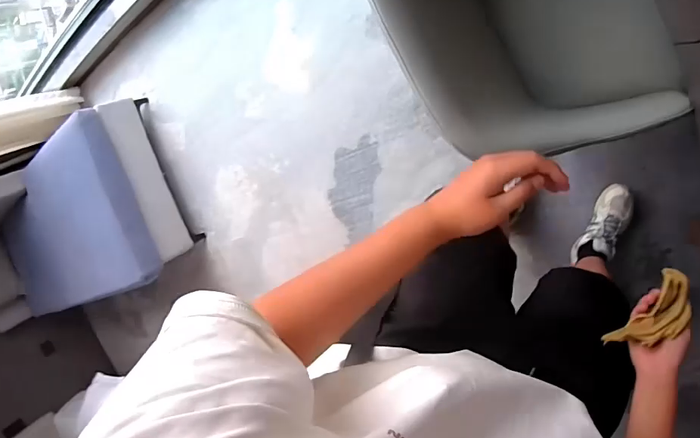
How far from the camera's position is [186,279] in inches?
83.46

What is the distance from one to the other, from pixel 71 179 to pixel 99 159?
202 millimetres

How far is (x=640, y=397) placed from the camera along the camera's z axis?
476mm

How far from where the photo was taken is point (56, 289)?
200.2cm

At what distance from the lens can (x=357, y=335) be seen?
568 mm

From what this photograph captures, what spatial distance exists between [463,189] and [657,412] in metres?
0.375

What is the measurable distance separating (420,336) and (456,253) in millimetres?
154

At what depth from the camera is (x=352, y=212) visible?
161.8 cm

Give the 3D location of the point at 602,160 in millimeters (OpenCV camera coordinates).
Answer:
(707, -171, 1168)

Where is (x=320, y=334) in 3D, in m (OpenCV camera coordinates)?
(-0.029, 0.114, 0.452)

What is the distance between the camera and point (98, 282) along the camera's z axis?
180.7cm

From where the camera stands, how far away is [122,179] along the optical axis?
1623 millimetres

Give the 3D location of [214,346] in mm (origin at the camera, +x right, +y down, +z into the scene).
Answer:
(-92, 86, 299)

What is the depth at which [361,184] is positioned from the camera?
5.090 ft

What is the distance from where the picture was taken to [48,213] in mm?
1786
